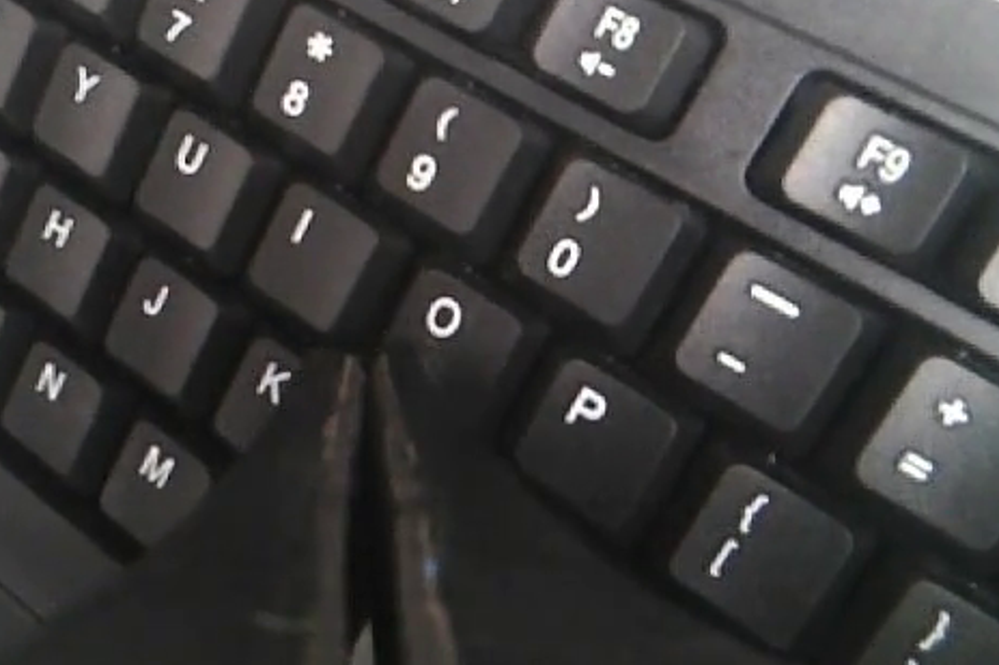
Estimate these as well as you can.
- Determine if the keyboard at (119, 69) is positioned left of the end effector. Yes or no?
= Yes
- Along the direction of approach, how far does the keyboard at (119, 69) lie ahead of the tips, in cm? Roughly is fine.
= 4
